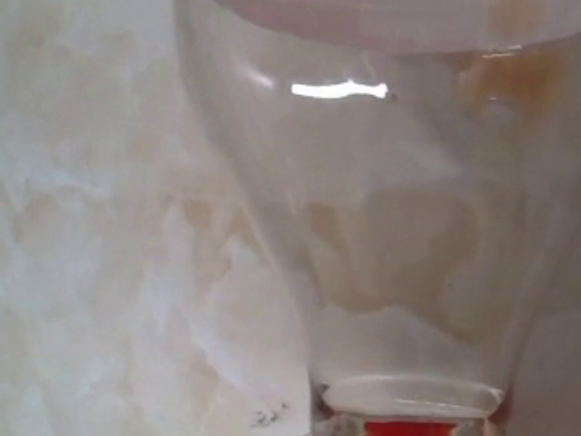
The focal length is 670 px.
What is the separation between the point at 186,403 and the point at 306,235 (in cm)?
9.8

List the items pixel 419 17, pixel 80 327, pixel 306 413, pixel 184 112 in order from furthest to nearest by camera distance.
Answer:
pixel 80 327 → pixel 184 112 → pixel 306 413 → pixel 419 17

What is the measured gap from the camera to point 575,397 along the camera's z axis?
0.331 ft

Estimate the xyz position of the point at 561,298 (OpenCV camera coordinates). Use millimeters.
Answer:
(44, 13, 103)

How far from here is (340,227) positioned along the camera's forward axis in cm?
7.2

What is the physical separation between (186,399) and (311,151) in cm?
10.4

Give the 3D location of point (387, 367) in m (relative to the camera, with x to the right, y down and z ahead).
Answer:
(0.011, 0.017, 0.076)

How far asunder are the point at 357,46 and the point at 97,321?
0.135 metres

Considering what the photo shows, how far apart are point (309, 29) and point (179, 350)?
0.109 metres

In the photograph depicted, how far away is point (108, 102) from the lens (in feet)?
0.599

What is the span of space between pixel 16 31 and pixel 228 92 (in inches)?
6.45

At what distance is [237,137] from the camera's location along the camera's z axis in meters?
0.076

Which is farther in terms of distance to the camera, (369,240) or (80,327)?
(80,327)

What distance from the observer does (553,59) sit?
72mm

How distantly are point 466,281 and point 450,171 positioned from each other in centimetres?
1.4

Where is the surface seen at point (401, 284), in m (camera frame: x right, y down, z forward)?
(0.012, 0.007, 0.073)

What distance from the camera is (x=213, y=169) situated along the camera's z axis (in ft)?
0.512

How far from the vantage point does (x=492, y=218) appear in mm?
75

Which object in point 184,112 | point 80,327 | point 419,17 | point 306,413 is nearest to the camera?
point 419,17

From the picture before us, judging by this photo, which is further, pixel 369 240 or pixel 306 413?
pixel 306 413

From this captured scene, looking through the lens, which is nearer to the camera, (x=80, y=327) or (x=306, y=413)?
(x=306, y=413)

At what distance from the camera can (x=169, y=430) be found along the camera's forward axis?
162mm

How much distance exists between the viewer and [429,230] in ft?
0.234
